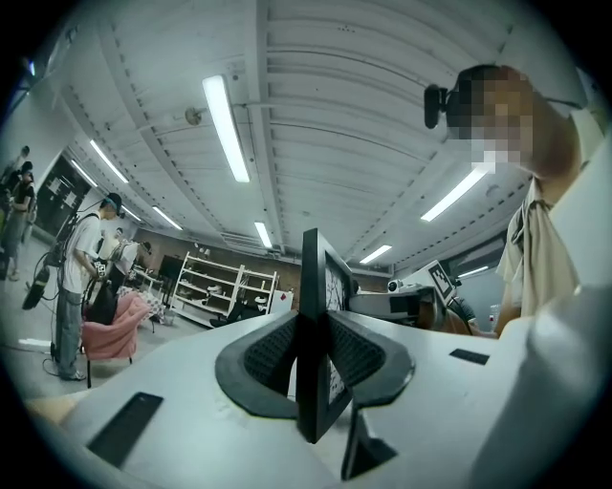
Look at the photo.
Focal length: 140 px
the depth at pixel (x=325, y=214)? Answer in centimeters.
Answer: 271
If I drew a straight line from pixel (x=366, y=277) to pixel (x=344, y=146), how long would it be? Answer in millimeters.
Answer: 4136
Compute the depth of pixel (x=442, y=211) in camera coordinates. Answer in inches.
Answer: 59
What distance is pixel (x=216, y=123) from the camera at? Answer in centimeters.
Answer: 97
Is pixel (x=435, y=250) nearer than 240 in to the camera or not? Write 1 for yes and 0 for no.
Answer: 1
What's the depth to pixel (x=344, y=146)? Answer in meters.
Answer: 1.46
